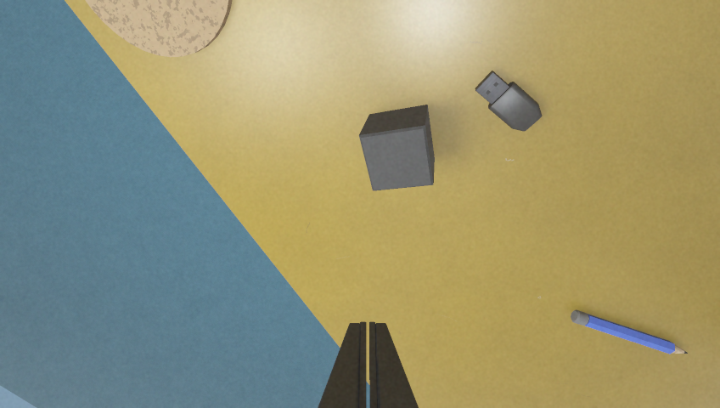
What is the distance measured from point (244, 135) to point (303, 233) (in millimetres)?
87

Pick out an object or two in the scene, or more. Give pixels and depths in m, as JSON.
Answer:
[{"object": "USB stick", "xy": [509, 102], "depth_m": 0.179}, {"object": "pencil", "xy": [625, 332], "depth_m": 0.251}, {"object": "cube", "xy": [398, 149], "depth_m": 0.176}]

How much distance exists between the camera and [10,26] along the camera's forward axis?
1045 millimetres

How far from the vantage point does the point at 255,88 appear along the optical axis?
0.210 meters

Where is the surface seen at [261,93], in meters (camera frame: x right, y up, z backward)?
(-0.061, 0.069, -0.211)

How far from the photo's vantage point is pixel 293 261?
29.1 centimetres

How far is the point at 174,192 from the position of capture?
1.302 meters

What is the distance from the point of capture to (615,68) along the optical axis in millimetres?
167

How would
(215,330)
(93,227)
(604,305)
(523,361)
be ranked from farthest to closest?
1. (215,330)
2. (93,227)
3. (523,361)
4. (604,305)

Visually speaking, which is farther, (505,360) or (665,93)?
(505,360)

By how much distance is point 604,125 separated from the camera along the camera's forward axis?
7.18 inches

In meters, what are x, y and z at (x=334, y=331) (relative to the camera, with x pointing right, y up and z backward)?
(-0.025, -0.126, -0.337)

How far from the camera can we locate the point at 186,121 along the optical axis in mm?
233

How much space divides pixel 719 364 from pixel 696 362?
0.014 metres

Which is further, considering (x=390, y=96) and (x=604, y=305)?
(x=604, y=305)

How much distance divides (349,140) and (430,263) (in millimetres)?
114

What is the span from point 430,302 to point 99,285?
6.874ft

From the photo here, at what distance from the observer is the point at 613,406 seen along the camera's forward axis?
31.6cm
